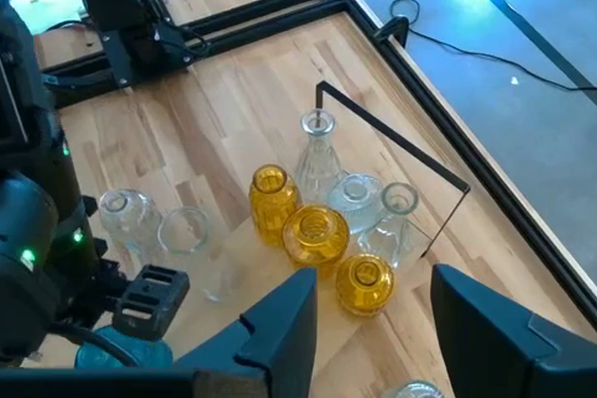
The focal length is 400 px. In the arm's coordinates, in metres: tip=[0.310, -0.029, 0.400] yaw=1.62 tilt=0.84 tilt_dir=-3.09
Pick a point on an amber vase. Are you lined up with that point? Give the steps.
Amber vase: pixel (314, 230)
Where the gripper would land if it went straight down: (348, 390)
Offset right in the image ≈ -0.036 m
Offset up in the image ≈ 0.142 m
Image right, in the arm's axes = (cos(yaw), sin(yaw)) = (cos(1.62), sin(1.62)) = (-0.049, 0.999)
Image up, in the arm's axes = (-sin(yaw), cos(yaw)) = (-0.999, -0.049)
Move = offset right * image right + offset up * image up = -0.036 * (-0.049, 0.999) + 0.142 * (-0.999, -0.049) = (-0.140, -0.043) m
New position = tip + move = (0.310, -0.029) + (-0.140, -0.043) = (0.170, -0.072) m
Length of the move = sqrt((-0.140)^2 + (-0.043)^2) = 0.146 m
Lined up (within 0.02 m)? 0.146 >= 0.02, so no
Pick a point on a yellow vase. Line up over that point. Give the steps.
Yellow vase: pixel (273, 194)
Where the gripper would land if it went straight down: (348, 390)
Offset right in the image ≈ -0.079 m
Offset up in the image ≈ 0.178 m
Image right, in the arm's axes = (cos(yaw), sin(yaw)) = (cos(1.62), sin(1.62)) = (-0.049, 0.999)
Image up, in the arm's axes = (-sin(yaw), cos(yaw)) = (-0.999, -0.049)
Move = offset right * image right + offset up * image up = -0.079 * (-0.049, 0.999) + 0.178 * (-0.999, -0.049) = (-0.174, -0.088) m
New position = tip + move = (0.310, -0.029) + (-0.174, -0.088) = (0.136, -0.117) m
Length of the move = sqrt((-0.174)^2 + (-0.088)^2) = 0.195 m
Lined up already (within 0.02 m)? 0.195 >= 0.02, so no
